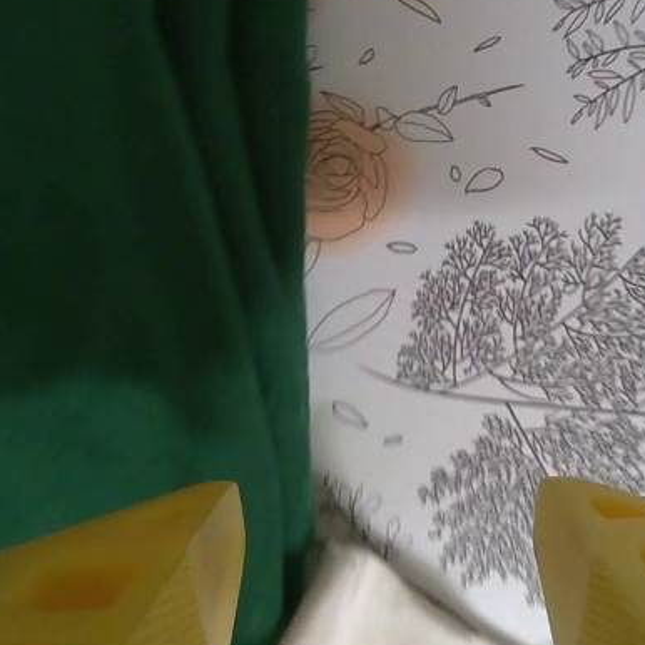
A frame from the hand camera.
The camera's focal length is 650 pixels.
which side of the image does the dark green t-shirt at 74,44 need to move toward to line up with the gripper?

right

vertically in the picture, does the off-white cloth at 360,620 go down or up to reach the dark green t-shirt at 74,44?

up

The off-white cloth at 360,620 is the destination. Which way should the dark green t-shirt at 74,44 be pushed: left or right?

right

